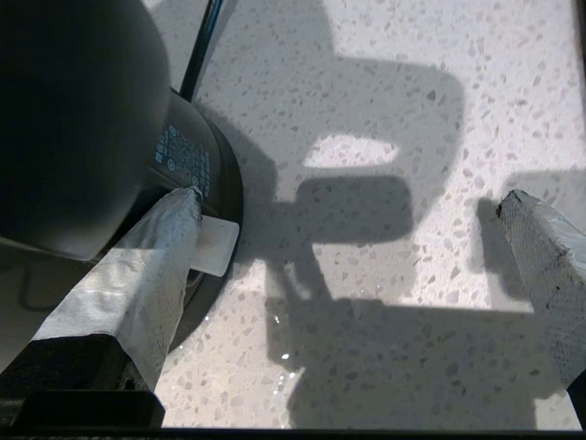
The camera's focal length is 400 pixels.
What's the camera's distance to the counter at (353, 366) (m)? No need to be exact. around 0.14 m
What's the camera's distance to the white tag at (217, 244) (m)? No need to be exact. around 0.12 m
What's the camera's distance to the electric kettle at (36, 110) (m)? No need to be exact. around 0.06 m
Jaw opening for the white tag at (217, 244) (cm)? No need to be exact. around 1 cm
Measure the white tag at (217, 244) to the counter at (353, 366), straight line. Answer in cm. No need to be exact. around 7 cm
